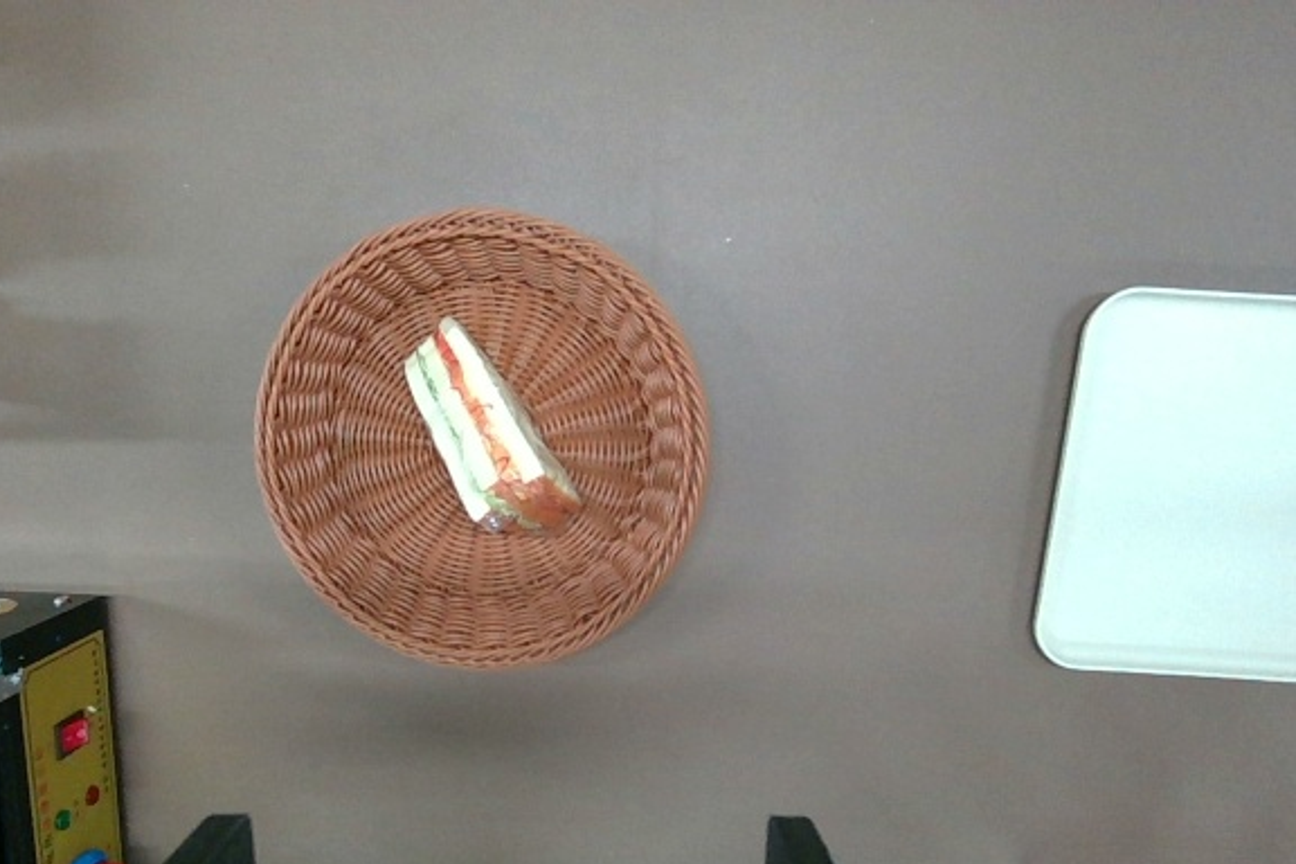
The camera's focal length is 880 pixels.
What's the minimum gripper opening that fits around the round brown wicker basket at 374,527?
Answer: Best guess: 29 centimetres.
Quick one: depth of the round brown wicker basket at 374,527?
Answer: 62 centimetres from the camera.
